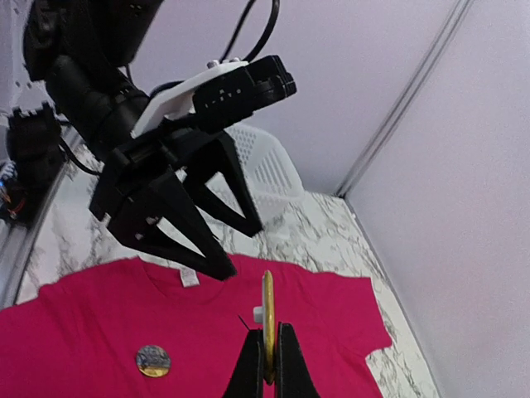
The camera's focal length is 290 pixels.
To get my fingers lined up with the clothing at pixel 70,343, which way and how far do I move sideways?
Answer: Should be 8.7 inches left.
If we only count the gripper's forward direction, how far is the clothing at pixel 70,343 from the fingertips?
Answer: Around 3.7 inches forward.
Determine, in the wrist camera frame, whether the TCP must shift up or down to point straight at the clothing at pixel 70,343.
Answer: Nudge it down.
